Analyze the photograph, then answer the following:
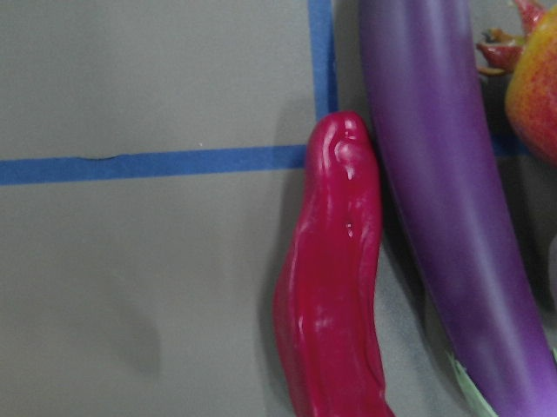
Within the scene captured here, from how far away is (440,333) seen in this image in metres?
0.182

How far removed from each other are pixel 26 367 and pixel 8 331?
0.056ft

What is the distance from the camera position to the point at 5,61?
156 mm

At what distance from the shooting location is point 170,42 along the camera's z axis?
0.530ft

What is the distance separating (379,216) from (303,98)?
58mm

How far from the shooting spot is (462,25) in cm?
13.7

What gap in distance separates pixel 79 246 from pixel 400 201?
0.130m

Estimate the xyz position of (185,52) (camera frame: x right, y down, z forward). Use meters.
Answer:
(-0.037, -0.064, 0.163)

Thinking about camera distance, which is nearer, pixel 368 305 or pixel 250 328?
pixel 368 305

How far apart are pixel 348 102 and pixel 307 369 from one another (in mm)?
108

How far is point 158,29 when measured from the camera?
0.527 feet

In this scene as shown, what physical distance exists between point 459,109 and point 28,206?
0.167m

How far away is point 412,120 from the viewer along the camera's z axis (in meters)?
0.139

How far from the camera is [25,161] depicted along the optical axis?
0.160 m

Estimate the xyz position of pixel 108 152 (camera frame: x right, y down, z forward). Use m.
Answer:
(-0.069, -0.023, 0.164)

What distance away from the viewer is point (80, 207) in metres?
0.164

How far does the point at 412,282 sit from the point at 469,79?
0.288 feet

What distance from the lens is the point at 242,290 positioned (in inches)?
6.88

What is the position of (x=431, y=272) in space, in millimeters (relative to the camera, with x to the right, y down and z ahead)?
(58, 24, 155)
